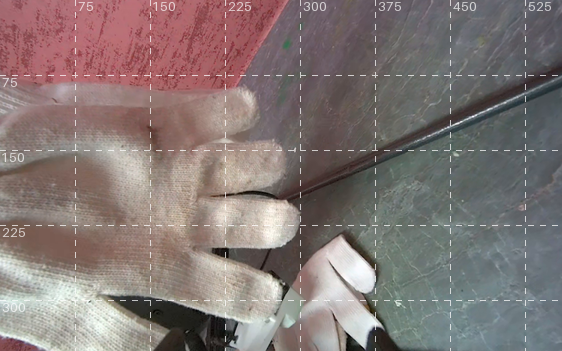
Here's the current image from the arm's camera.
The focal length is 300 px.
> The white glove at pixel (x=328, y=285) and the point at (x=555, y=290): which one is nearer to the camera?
From the camera's viewpoint, the closer of the white glove at pixel (x=328, y=285) and the point at (x=555, y=290) is the point at (x=555, y=290).
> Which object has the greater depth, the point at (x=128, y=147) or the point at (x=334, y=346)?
Between the point at (x=128, y=147) and the point at (x=334, y=346), the one lying at greater depth is the point at (x=334, y=346).
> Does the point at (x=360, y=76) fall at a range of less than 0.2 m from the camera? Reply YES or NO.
NO
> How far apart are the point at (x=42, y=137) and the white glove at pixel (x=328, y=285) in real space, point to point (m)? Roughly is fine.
A string stretched from the point at (x=42, y=137) to the white glove at pixel (x=328, y=285) would measure 0.28 m.
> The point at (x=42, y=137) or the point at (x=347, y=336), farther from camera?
Comparing the point at (x=347, y=336) and the point at (x=42, y=137), the more distant object is the point at (x=347, y=336).
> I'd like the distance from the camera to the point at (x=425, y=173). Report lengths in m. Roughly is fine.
From where the picture was taken, the point at (x=425, y=173) is about 0.29 m away.
